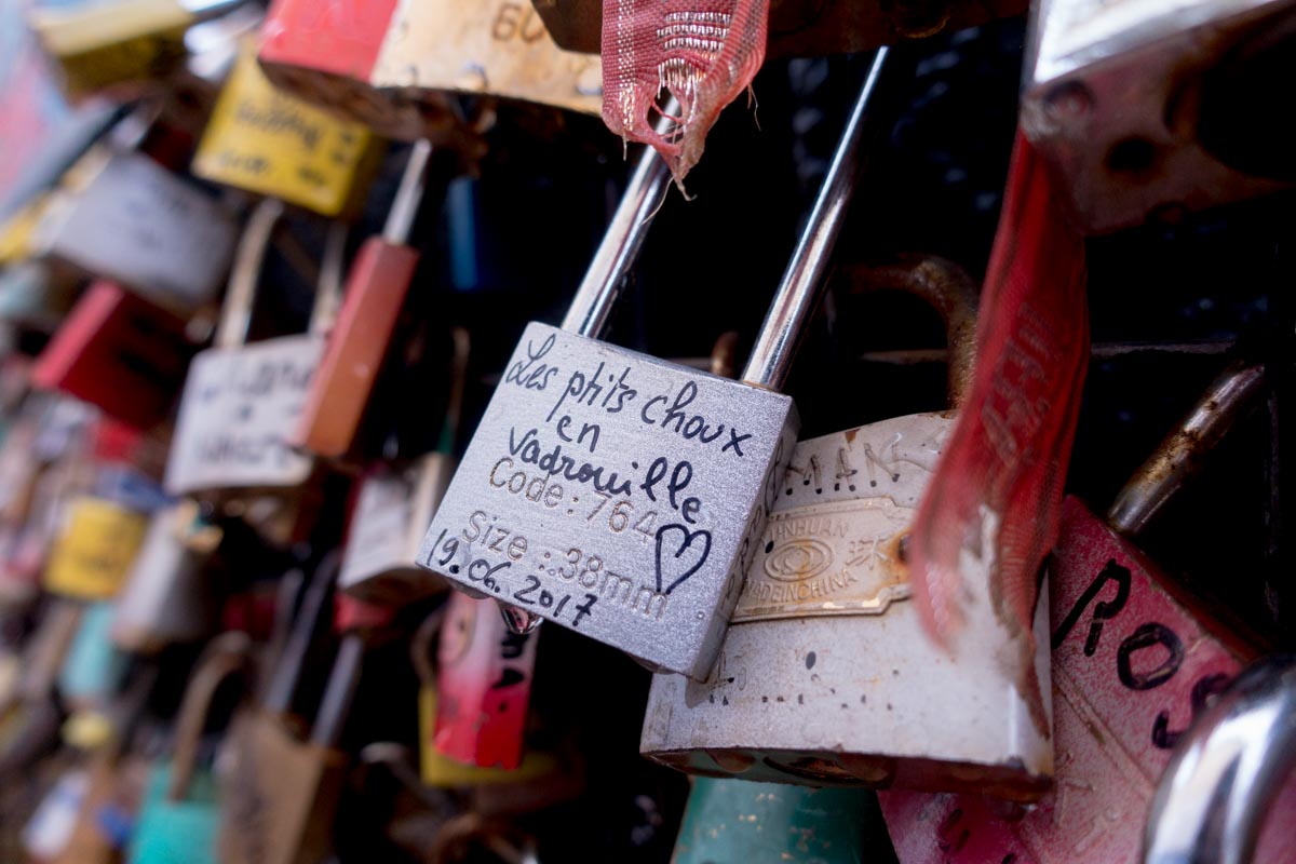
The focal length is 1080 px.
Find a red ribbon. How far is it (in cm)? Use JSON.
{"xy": [1010, 422], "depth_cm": 12.8}
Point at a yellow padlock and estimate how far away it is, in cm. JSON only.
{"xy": [284, 145], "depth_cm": 26.3}
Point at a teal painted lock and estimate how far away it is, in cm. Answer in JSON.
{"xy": [92, 661], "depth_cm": 37.9}
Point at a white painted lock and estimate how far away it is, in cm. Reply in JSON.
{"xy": [854, 643], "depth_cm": 13.5}
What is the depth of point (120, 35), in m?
0.277
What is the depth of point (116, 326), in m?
0.324
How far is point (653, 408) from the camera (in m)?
0.143
